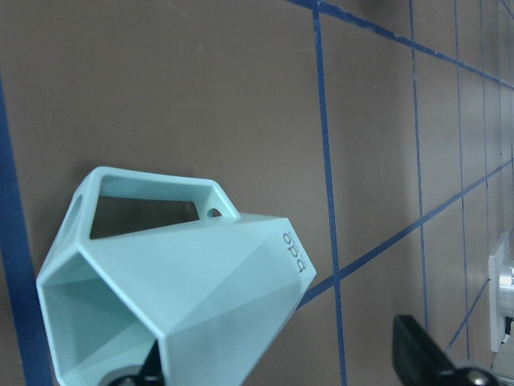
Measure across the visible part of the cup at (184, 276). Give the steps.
Real size ≈ 12.3 cm
Endpoints: (38, 276), (314, 276)
Size in pixels = 314 - 38 = 276 px
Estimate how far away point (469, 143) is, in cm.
74.7
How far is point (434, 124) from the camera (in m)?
0.564
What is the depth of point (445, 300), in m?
0.615
